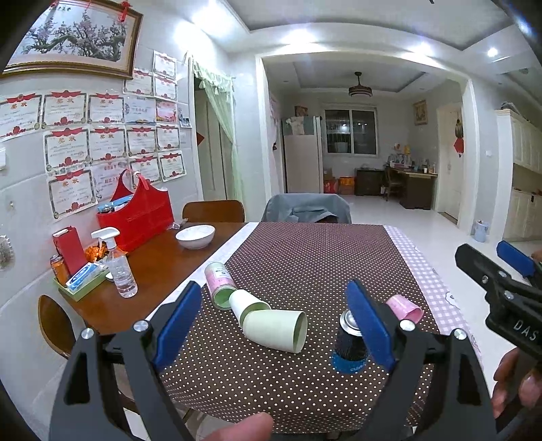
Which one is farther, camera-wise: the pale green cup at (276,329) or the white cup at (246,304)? The white cup is the farther one.
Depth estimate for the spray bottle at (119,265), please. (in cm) 47.9 cm.
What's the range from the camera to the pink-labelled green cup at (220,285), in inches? Somewhere near 18.1 in.
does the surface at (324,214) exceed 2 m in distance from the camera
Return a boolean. false
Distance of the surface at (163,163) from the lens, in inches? Maybe 50.0 in.
